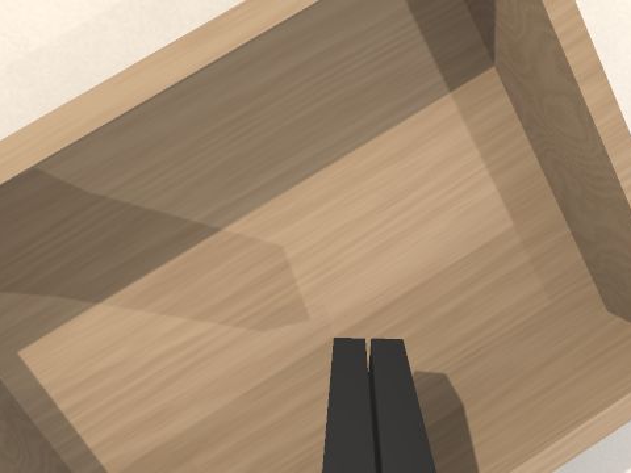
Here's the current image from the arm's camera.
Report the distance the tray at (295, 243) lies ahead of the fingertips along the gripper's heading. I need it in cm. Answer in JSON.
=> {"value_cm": 2}
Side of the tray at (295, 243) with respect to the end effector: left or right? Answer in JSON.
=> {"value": "left"}
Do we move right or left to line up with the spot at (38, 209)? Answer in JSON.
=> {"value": "left"}
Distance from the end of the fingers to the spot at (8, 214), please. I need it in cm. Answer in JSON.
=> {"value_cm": 7}
